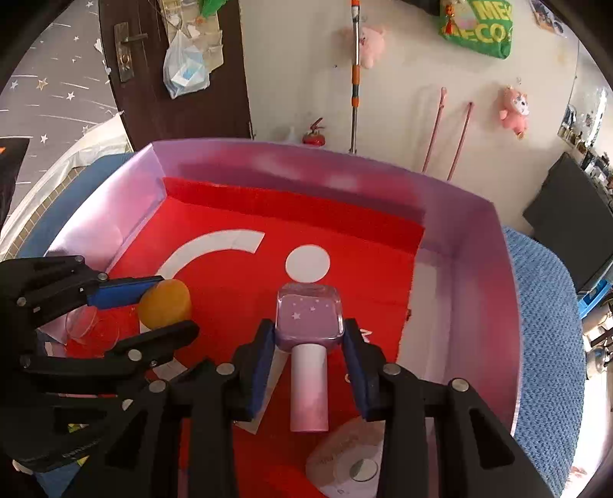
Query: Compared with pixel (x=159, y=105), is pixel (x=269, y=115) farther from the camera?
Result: Yep.
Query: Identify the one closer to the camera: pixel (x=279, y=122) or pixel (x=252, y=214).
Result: Pixel (x=252, y=214).
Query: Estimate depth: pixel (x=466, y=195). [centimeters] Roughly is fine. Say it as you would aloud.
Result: Twelve centimetres.
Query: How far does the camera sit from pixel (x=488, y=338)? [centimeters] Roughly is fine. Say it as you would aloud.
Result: Nine centimetres.
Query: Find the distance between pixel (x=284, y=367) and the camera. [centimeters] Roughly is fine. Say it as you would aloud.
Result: Thirteen centimetres.
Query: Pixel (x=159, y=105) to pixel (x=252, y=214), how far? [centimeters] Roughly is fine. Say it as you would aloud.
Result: Eighty-eight centimetres.
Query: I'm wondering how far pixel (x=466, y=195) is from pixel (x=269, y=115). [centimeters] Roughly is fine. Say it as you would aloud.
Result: One hundred thirty-nine centimetres.
